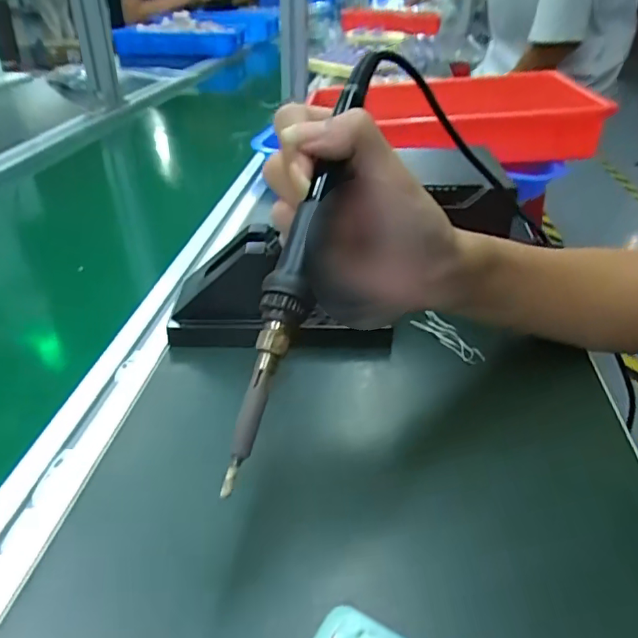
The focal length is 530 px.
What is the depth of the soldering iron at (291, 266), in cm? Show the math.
Edge pixels: (417, 69), (220, 496)
True size across the view ≈ 20.5 cm
Apparent size = sqrt((417 - 220)^2 + (496 - 69)^2) = 470 px
Depth = focal length * true size / apparent size = 530 * 20.5 / 470 = 23.1 cm
